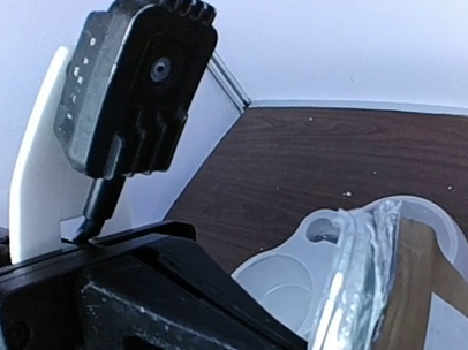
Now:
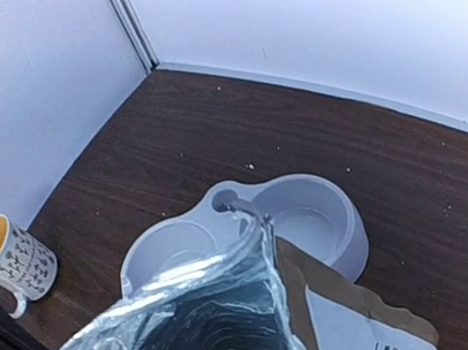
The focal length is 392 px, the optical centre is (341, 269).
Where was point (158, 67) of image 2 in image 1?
[250, 105]
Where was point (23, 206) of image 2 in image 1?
hidden
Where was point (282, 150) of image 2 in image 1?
[379, 174]
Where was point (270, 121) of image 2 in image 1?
[364, 146]
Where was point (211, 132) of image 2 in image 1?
[306, 164]
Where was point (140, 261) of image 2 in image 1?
hidden
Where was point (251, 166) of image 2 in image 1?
[348, 193]
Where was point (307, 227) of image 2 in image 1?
hidden
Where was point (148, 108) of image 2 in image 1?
[242, 146]
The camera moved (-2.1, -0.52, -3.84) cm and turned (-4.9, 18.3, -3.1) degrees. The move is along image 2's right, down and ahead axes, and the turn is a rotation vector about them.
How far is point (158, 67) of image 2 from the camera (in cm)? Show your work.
Same point in image 1: (250, 105)
Lens distortion: too large to triangulate
Depth ≈ 68.2 cm
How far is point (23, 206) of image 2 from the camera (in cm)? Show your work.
Same point in image 1: hidden, so can't triangulate
Depth ≈ 53.3 cm
